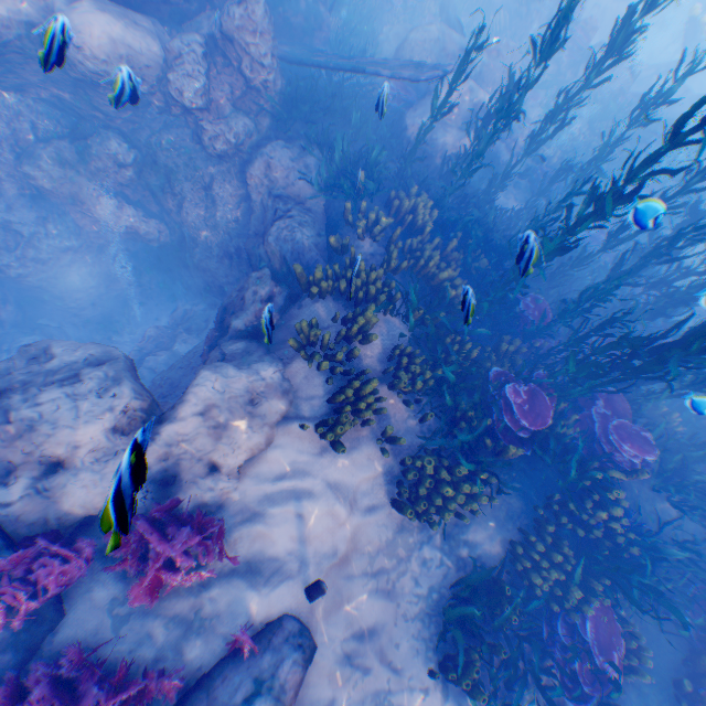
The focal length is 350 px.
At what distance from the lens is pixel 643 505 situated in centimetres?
764

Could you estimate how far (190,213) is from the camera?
1073 centimetres

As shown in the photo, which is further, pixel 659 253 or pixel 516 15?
pixel 516 15

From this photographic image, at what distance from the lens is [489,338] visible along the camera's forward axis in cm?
910

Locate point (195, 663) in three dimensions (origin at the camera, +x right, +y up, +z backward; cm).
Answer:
(-212, -418, -475)

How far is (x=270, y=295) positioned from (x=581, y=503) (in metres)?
7.69

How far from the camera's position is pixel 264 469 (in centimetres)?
584

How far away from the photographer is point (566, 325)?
8.17 metres

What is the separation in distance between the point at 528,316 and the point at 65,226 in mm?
14057

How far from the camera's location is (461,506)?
650cm

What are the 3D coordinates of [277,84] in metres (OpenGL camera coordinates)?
(-2.09, 7.41, -9.74)

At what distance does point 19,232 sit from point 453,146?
44.2 ft

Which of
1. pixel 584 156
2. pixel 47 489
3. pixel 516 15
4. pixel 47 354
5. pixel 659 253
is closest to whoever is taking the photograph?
pixel 47 489

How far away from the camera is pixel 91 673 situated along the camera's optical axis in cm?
418

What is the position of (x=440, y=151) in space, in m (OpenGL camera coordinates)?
(2.81, 6.45, -11.31)

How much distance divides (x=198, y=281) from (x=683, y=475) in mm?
14795

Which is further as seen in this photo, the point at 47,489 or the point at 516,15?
the point at 516,15

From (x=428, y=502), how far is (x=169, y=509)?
14.3ft

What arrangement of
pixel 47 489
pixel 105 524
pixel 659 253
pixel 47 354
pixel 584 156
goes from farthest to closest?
1. pixel 584 156
2. pixel 659 253
3. pixel 47 354
4. pixel 47 489
5. pixel 105 524

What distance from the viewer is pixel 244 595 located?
519cm

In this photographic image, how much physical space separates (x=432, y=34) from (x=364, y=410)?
14095 millimetres

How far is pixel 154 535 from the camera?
4828mm

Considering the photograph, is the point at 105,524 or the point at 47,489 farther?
the point at 47,489
